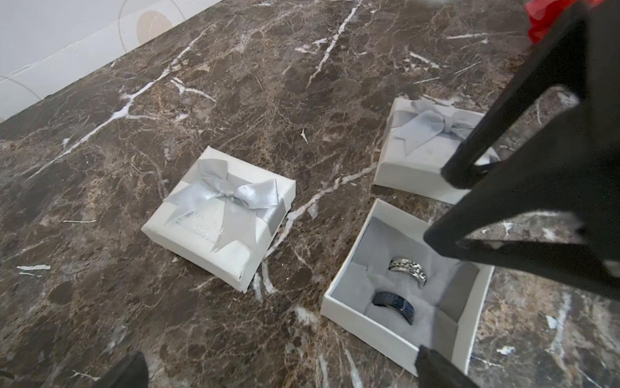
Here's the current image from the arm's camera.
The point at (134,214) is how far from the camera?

20.7 centimeters

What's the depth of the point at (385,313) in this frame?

15.8 centimeters

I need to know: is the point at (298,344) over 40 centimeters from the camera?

No

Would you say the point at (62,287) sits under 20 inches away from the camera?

Yes

